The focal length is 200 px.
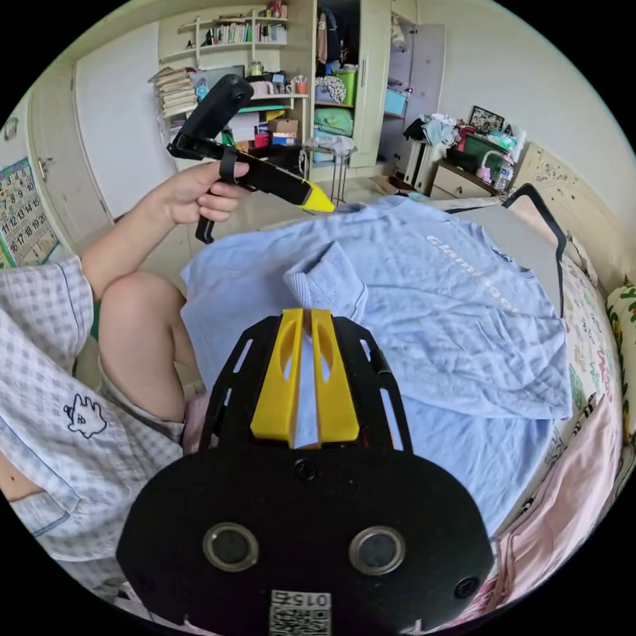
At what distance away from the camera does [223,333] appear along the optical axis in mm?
218

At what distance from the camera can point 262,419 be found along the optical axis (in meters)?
0.06

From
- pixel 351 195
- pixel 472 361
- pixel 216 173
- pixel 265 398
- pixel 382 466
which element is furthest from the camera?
pixel 351 195

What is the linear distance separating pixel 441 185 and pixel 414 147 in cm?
48.5

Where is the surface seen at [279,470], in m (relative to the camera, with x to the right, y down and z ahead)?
(-0.010, 0.040, 0.044)

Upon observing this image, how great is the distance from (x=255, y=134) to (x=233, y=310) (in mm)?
2142

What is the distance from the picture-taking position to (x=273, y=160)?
5.282 ft

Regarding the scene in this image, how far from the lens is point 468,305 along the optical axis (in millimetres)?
272

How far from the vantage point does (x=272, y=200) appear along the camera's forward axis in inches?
59.68

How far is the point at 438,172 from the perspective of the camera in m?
1.25

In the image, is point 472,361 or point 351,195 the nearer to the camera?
point 472,361

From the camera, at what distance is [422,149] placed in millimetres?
1281

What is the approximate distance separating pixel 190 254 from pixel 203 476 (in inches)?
53.78

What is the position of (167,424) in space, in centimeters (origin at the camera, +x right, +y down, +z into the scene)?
(-30.6, 22.3, 31.2)

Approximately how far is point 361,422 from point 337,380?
0.062ft

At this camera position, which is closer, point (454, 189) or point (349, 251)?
point (349, 251)

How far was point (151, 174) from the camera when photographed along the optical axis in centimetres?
110.7

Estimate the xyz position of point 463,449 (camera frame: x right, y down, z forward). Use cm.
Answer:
(15.9, 14.3, 16.0)

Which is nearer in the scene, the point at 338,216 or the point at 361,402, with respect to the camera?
the point at 361,402

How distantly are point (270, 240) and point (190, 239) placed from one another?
1.25 meters

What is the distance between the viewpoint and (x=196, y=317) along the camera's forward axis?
0.23 meters

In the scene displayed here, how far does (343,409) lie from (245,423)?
34 millimetres

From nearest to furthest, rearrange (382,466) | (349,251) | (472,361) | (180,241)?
(382,466)
(472,361)
(349,251)
(180,241)
